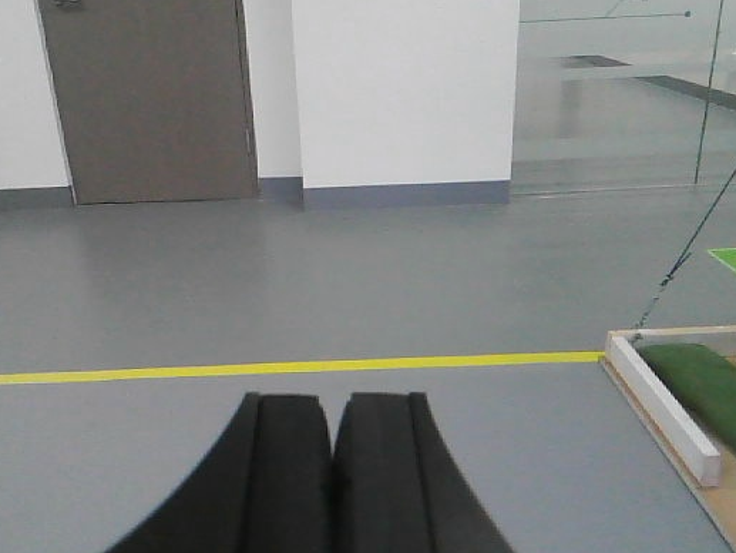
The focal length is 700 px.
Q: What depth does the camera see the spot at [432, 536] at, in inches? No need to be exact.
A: About 4 inches.
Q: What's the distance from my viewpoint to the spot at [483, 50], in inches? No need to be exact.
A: About 120 inches.
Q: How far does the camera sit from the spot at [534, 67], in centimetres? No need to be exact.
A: About 318 centimetres.
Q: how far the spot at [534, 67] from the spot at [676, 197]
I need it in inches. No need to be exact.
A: About 34 inches.
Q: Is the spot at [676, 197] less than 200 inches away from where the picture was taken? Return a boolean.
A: True
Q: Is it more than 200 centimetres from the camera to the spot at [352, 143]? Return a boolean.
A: True
